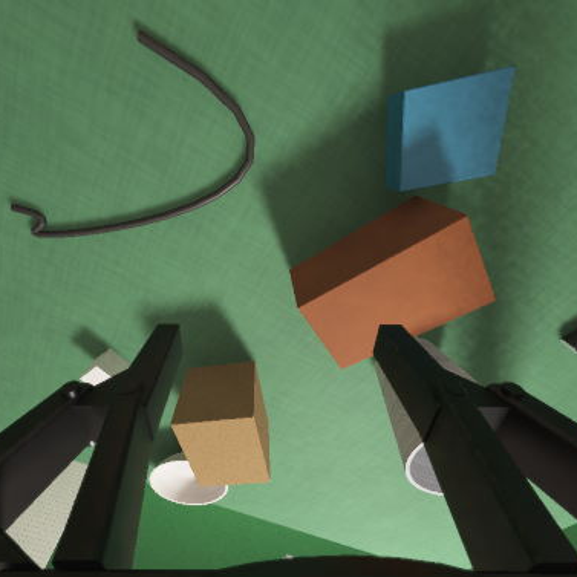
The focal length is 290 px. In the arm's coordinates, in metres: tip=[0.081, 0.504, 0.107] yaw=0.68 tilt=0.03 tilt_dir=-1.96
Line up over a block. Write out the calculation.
Block: at (104, 368)
Where the gripper would land: (268, 230)
Error right in the image ≈ -0.160 m
Error up in the image ≈ -0.136 m
Image right, in the arm's axes = (cos(yaw), sin(yaw)) = (cos(0.68), sin(0.68)) = (0.778, 0.629)
Image up, in the arm's axes = (-sin(yaw), cos(yaw)) = (-0.629, 0.778)
Move = error right × image right + error up × image up = -0.160 × (0.778, 0.629) + (-0.136) × (-0.629, 0.778) = (-0.039, -0.206) m
New position = tip + move = (0.081, 0.504) + (-0.039, -0.206) = (0.042, 0.298) m
Length of the move = √((-0.039)² + (-0.206)²) = 0.210 m
Lined up already (within 0.02 m)? 0.210 ≥ 0.02, so no
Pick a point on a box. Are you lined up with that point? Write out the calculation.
Box: at (392, 279)
Where the gripper would land: (268, 230)
Error right in the image ≈ 0.080 m
Error up in the image ≈ -0.013 m
Image right, in the arm's axes = (cos(yaw), sin(yaw)) = (cos(0.68), sin(0.68)) = (0.778, 0.629)
Image up, in the arm's axes = (-sin(yaw), cos(yaw)) = (-0.629, 0.778)
Move = error right × image right + error up × image up = 0.080 × (0.778, 0.629) + (-0.013) × (-0.629, 0.778) = (0.070, 0.040) m
New position = tip + move = (0.081, 0.504) + (0.070, 0.040) = (0.151, 0.544) m
Length of the move = √(0.070² + 0.040²) = 0.081 m
Lined up (within 0.02 m)? 0.081 ≥ 0.02, so no
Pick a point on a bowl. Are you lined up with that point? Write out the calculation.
Bowl: at (182, 482)
Where the gripper would land: (268, 230)
Error right in the image ≈ -0.110 m
Error up in the image ≈ -0.362 m
Image right, in the arm's axes = (cos(yaw), sin(yaw)) = (cos(0.68), sin(0.68)) = (0.778, 0.629)
Image up, in the arm's axes = (-sin(yaw), cos(yaw)) = (-0.629, 0.778)
Move = error right × image right + error up × image up = -0.110 × (0.778, 0.629) + (-0.362) × (-0.629, 0.778) = (0.142, -0.351) m
New position = tip + move = (0.081, 0.504) + (0.142, -0.351) = (0.223, 0.153) m
Length of the move = √(0.142² + (-0.351)²) = 0.379 m
Lined up (within 0.02 m)? 0.379 ≥ 0.02, so no
